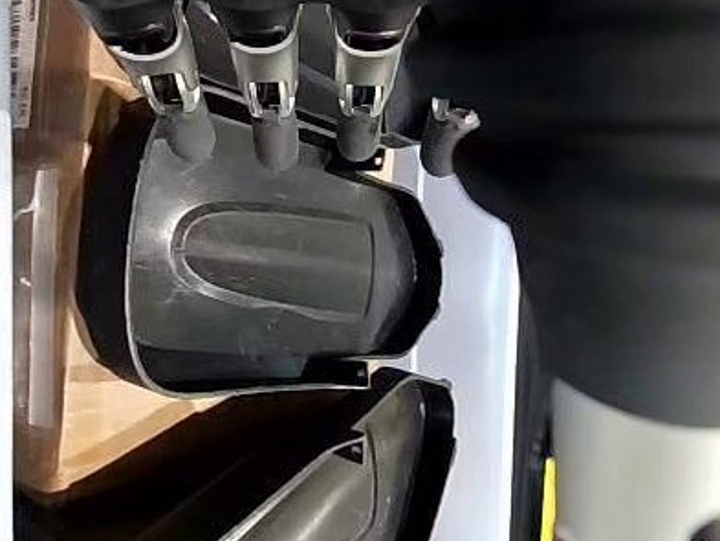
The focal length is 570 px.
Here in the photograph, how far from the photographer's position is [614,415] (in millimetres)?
66

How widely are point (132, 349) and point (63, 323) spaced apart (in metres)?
0.036

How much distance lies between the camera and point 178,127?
156mm

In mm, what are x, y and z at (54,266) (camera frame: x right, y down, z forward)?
(-142, -2, 255)

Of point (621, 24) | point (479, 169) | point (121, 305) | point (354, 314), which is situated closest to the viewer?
point (621, 24)

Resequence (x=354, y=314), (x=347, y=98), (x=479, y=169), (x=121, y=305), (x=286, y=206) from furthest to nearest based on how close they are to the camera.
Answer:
1. (x=354, y=314)
2. (x=286, y=206)
3. (x=121, y=305)
4. (x=347, y=98)
5. (x=479, y=169)

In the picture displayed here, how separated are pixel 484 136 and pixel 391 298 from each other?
1.164 feet

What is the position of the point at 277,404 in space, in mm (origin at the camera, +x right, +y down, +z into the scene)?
(-51, 82, 345)

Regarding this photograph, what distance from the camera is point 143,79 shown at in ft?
0.439

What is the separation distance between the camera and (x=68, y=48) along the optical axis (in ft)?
0.848

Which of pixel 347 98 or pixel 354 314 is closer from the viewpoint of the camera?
pixel 347 98

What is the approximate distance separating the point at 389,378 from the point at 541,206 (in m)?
0.340

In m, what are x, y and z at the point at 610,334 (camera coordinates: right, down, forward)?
(0.026, 0.007, 0.063)

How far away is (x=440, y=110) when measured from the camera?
0.163 meters

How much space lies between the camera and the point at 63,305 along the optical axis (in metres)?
0.251

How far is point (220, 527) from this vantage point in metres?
0.249

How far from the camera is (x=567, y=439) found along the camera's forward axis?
7.3cm

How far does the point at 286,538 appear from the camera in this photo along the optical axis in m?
0.289

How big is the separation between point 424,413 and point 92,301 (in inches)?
10.13

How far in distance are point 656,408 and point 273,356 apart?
28.2 centimetres

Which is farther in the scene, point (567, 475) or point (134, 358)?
point (134, 358)

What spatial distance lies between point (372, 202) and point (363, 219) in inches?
0.60

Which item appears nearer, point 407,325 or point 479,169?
point 479,169
